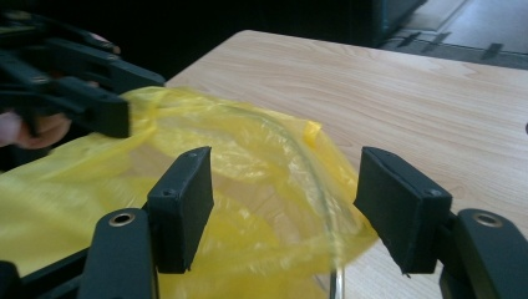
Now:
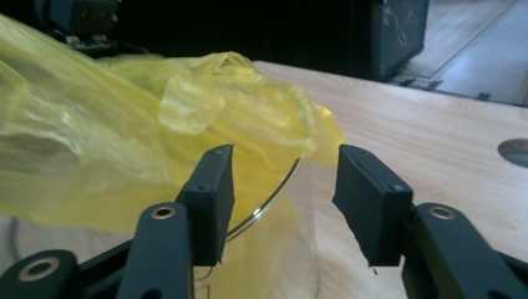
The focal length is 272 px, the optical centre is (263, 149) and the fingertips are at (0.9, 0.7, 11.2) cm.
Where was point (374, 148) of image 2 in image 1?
[380, 133]
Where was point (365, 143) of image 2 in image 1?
[370, 127]
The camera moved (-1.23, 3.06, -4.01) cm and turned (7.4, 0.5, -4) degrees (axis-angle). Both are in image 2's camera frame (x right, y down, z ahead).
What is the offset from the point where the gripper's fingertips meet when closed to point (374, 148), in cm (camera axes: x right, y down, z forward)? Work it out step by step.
Same point in image 1: (380, 133)
Lens distortion: small
Without the rotation = (380, 133) rotated by (-7.4, -0.5, 4) degrees = (377, 176)
Parallax in y = 176 - 148 = 28 px
Pixels from centre = 176 - 149 = 27 px
Depth = (focal length × move down - pixels from centre × move ahead) / parallax = (272 × 3.06 - 27 × (-4.01)) / 28 = (832.32 - (-108.27)) / 28 = 940.59 / 28 = 33.6 cm
Right of the camera ≈ 13.8 cm
Down from the camera ≈ 0.0 cm
From the fingertips = (right, down, depth) - fingertips = (13.8, 0.0, 33.6) - (0.9, 0.7, 11.2) = (12.9, -0.7, 22.4) cm
Between the fingers? no
